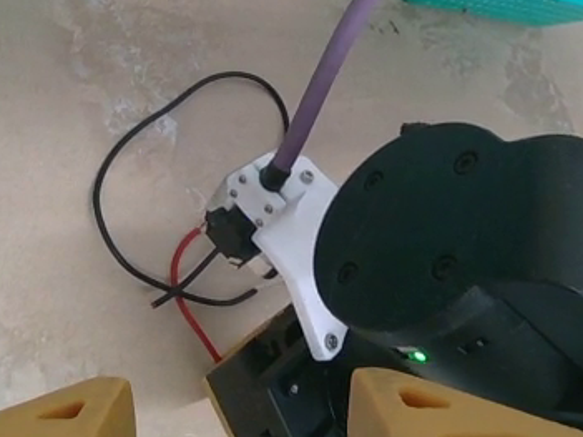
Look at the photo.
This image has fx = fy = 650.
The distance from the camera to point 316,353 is 237 mm.
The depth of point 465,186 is 151 mm.
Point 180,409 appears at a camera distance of 321 mm.
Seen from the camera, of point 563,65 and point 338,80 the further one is point 563,65.
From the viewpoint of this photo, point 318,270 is 172 mm away.
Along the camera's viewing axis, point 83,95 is 312 mm out.
